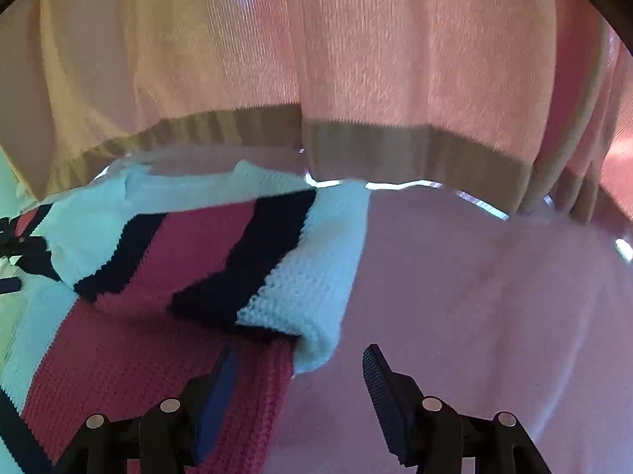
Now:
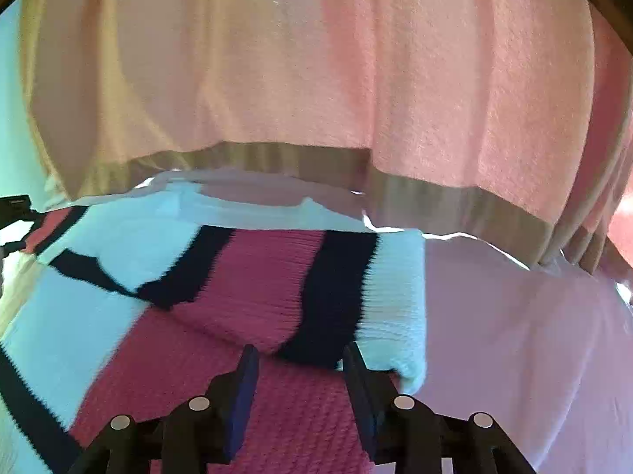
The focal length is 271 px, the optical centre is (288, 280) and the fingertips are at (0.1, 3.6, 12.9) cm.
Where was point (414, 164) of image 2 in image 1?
[344, 105]
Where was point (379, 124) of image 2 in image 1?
[301, 69]
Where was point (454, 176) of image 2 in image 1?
[395, 113]
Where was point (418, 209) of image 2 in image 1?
[359, 155]
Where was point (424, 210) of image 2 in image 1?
[367, 157]
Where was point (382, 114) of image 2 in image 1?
[301, 58]
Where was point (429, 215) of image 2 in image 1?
[373, 161]
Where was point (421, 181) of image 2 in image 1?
[356, 124]
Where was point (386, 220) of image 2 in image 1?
[325, 173]
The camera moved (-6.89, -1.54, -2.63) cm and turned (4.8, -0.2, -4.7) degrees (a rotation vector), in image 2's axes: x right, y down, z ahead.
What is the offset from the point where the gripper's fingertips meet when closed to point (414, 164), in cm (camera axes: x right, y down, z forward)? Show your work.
Match in image 1: (344, 105)
Lens distortion: too large to triangulate
Estimated depth ≈ 25.2 cm
Right of the camera ≈ 13.7 cm
Down from the camera ≈ -12.7 cm
Offset = (right, down, depth) - fingertips = (13.7, -12.7, 25.2) - (0.1, 3.6, 12.9) = (13.6, -16.3, 12.3) cm
Is that point where the fingertips would close? no
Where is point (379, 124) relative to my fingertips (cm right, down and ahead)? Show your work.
Match in image 1: (301, 69)
Lens distortion: too large to triangulate
Estimated depth ≈ 23.6 cm
Right of the camera ≈ 9.5 cm
Down from the camera ≈ -16.3 cm
Offset = (right, down, depth) - fingertips = (9.5, -16.3, 23.6) - (0.1, 3.6, 12.9) = (9.4, -19.9, 10.7) cm
Is that point where the fingertips would close? no
